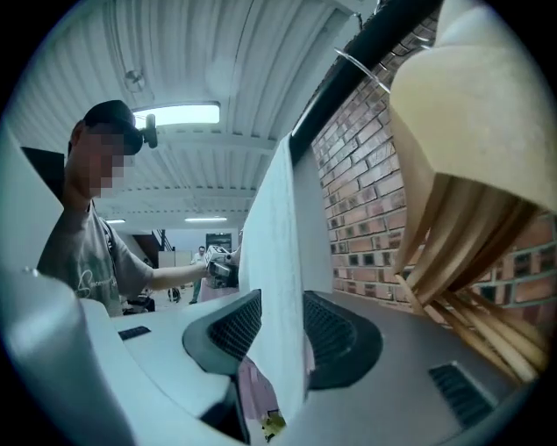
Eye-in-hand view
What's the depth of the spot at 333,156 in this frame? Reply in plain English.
Roughly 61.9cm.

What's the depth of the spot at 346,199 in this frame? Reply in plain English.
Roughly 55.6cm.

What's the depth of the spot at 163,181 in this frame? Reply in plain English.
Roughly 210.8cm.

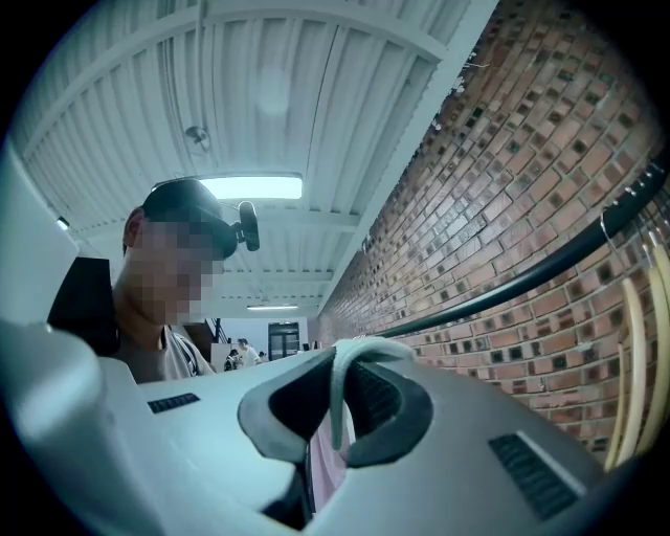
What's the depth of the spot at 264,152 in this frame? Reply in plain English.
Roughly 105.3cm.

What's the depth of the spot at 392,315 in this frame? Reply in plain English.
Roughly 108.1cm.

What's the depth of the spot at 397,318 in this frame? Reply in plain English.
Roughly 102.0cm.

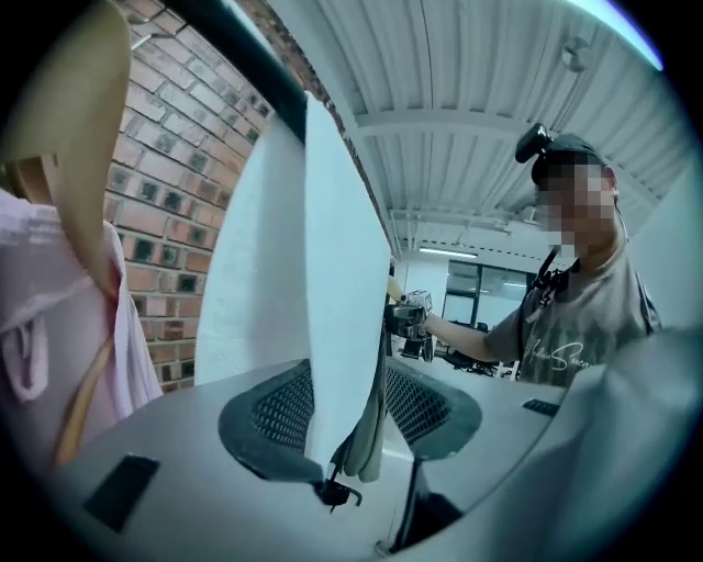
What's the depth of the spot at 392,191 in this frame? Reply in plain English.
Roughly 231.6cm.

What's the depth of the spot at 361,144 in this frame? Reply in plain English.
Roughly 120.0cm.

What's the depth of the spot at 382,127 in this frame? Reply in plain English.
Roughly 107.6cm.

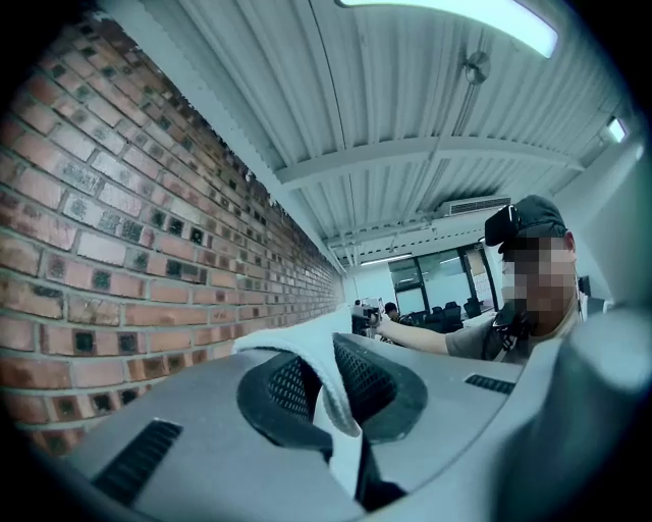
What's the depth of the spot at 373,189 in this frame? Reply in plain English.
Roughly 177.0cm.

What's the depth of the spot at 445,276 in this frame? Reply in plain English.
Roughly 401.1cm.

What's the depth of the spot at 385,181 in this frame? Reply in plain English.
Roughly 166.3cm.

